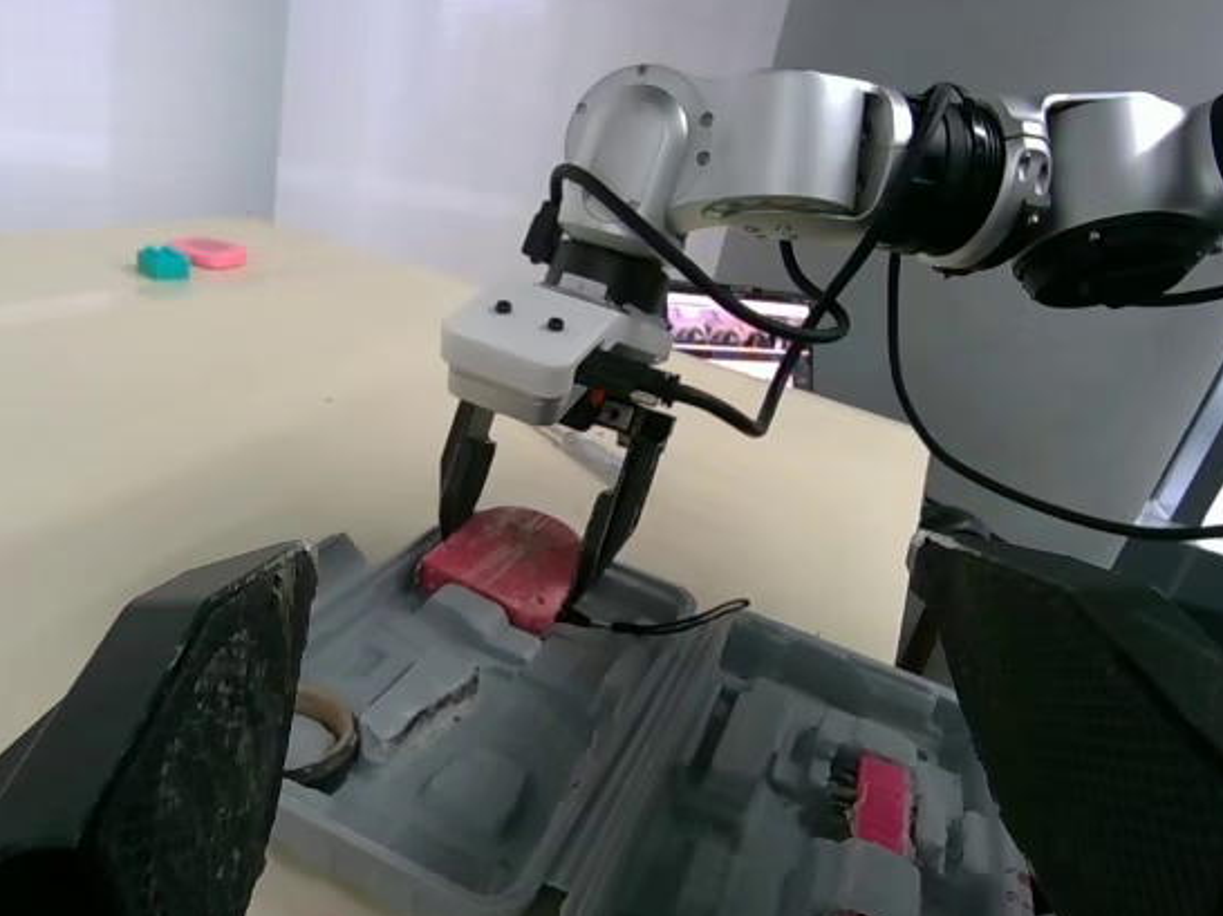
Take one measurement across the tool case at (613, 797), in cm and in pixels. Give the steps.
Physical size ≈ 19.8 cm
Opposite edges: (361, 734), (1028, 901)
Size in pixels = √((1028 − 361)² + (901 − 734)²) = 688 px
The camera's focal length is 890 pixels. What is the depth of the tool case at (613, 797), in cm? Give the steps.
Depth = focal length × physical size / size in pixels = 890 × 19.8 / 688 = 25.6 cm
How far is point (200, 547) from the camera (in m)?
0.371
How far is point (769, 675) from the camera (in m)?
0.348
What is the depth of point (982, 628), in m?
0.089
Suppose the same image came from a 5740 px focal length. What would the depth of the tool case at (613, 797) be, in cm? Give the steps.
Depth = focal length × physical size / size in pixels = 5740 × 19.8 / 688 = 165.2 cm
